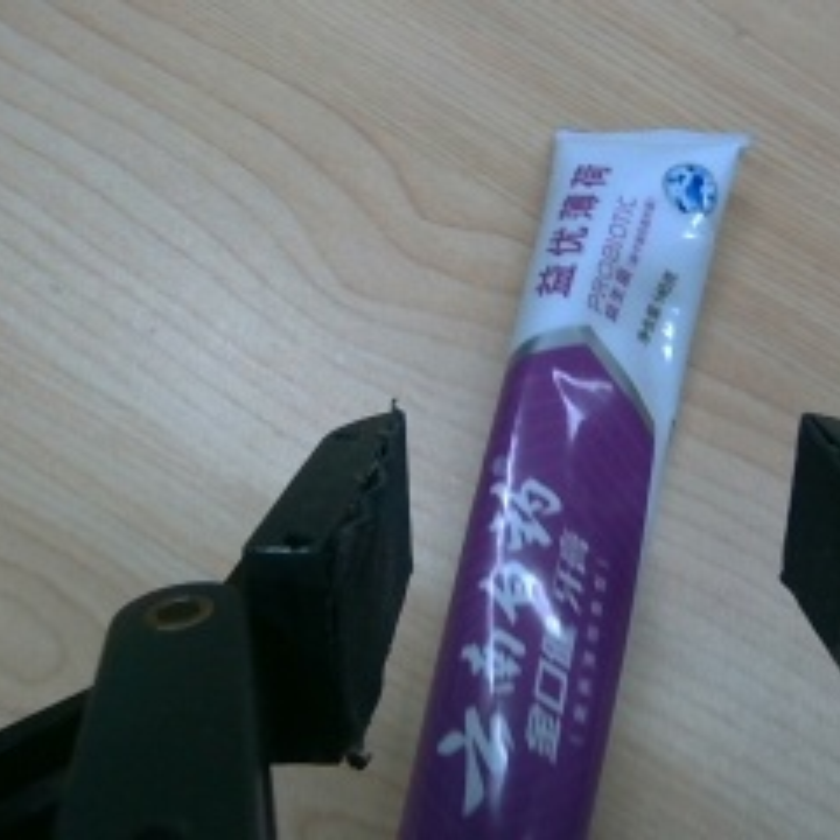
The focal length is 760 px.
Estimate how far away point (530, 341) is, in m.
0.150
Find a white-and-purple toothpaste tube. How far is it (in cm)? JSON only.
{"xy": [505, 771], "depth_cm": 12.2}
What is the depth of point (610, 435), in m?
0.146
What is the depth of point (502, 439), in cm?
14.3
